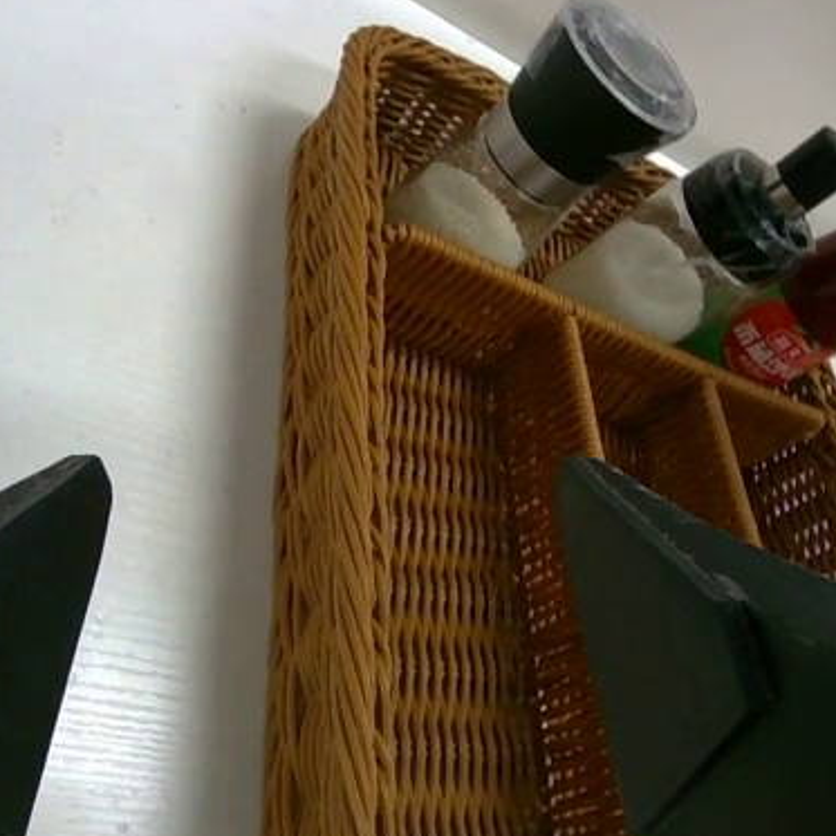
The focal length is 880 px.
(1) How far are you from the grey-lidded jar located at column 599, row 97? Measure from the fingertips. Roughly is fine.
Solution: 19 cm.
